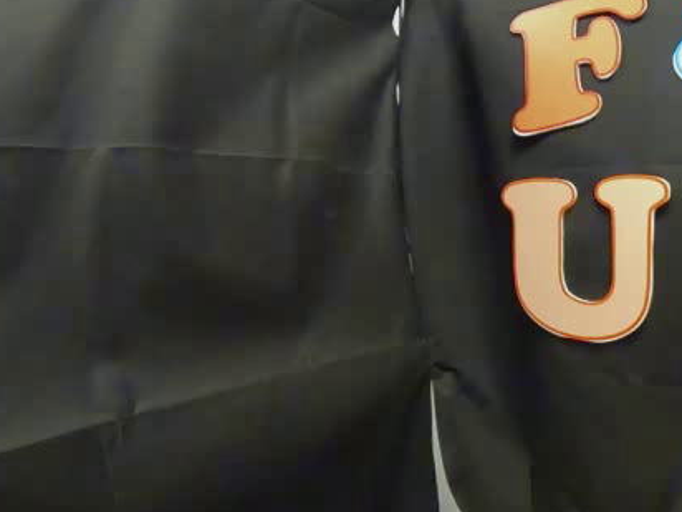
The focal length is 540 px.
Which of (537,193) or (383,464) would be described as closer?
(537,193)

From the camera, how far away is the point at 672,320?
0.683 m

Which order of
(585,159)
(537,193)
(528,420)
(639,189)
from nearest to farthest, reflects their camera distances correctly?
1. (639,189)
2. (585,159)
3. (537,193)
4. (528,420)

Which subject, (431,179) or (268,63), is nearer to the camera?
(268,63)

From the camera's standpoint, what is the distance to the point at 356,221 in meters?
1.051

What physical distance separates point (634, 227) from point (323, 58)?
0.716 meters

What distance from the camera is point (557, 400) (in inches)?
35.43

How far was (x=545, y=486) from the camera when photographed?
970 millimetres

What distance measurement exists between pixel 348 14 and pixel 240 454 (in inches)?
38.12

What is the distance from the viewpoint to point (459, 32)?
1.084 meters

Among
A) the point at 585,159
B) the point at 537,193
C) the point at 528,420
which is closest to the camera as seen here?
the point at 585,159

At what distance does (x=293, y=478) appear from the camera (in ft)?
2.820

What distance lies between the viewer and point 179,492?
28.21 inches

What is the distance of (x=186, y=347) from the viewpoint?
781 millimetres

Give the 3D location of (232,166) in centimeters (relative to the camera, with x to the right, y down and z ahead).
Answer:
(-19.4, -16.5, 87.3)

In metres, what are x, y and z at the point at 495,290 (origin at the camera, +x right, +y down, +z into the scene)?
(0.313, 0.080, 1.034)

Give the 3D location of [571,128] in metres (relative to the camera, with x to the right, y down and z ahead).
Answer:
(0.379, -0.262, 0.839)

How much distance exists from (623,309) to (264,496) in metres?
0.706

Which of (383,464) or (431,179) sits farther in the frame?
(431,179)

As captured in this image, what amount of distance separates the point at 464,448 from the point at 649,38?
3.289 feet

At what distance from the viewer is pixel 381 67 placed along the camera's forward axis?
114.3cm

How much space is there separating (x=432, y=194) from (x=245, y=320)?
1.614 ft

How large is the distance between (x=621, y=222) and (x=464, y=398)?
1.823 ft
